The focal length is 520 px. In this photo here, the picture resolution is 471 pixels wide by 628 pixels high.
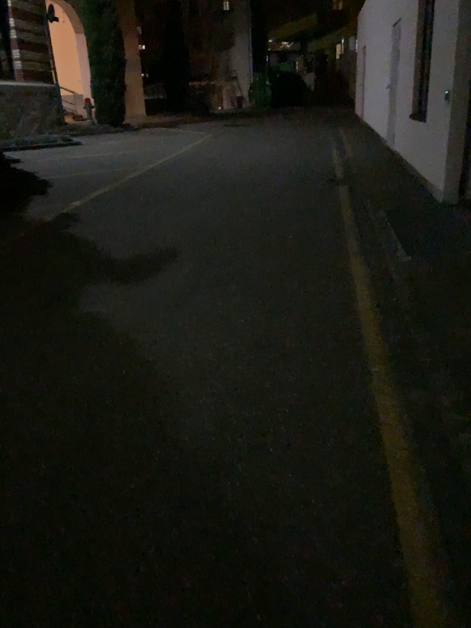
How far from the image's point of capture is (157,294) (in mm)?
3600

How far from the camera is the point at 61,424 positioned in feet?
7.44

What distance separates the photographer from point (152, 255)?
4359 millimetres

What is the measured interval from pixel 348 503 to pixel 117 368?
139 cm

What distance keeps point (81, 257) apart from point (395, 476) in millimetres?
3275

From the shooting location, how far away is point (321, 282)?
12.2 ft

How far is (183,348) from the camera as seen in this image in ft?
9.40

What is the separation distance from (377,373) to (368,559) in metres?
1.13

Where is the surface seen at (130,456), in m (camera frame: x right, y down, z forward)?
(-0.41, 0.59, 2.06)

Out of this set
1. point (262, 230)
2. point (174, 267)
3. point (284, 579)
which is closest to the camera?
point (284, 579)

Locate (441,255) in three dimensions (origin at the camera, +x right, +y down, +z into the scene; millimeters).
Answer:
(1564, -393, 3947)

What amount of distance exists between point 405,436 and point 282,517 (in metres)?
0.67

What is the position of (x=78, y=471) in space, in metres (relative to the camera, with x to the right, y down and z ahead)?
(-0.59, 0.62, 1.99)

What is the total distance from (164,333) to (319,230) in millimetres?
2296

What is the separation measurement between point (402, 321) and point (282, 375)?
3.01 feet

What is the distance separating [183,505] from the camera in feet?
5.98

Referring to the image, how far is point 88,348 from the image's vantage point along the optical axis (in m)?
2.92

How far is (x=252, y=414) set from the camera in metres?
2.30

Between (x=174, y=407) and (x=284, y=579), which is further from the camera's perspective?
(x=174, y=407)

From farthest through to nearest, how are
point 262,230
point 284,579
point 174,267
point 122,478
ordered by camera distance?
point 262,230
point 174,267
point 122,478
point 284,579

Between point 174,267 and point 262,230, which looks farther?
point 262,230

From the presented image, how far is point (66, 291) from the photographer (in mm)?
3721
